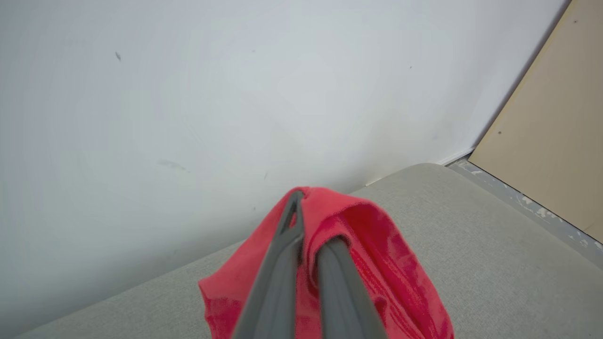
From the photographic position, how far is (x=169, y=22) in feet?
0.81

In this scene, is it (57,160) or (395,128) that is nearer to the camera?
(57,160)

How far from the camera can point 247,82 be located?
0.34 metres

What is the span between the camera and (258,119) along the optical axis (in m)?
0.38

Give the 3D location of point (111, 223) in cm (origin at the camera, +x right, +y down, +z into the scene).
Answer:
(-28.2, 9.0, 33.5)

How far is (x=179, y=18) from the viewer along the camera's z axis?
0.25m

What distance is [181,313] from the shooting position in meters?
0.27

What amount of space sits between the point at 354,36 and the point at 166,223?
455 millimetres

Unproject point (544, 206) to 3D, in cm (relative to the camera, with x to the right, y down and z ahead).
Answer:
(107.6, 19.2, 96.6)

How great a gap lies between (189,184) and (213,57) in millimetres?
203

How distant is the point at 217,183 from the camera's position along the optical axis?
407mm

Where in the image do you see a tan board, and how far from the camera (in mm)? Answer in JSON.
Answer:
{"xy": [556, 132], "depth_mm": 862}

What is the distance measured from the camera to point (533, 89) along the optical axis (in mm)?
875

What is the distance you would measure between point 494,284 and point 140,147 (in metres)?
0.56

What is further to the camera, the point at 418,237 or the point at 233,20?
the point at 418,237

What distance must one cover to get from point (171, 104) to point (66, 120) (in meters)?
0.11

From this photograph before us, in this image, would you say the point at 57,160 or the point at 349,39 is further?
the point at 349,39

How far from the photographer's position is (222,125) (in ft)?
1.15
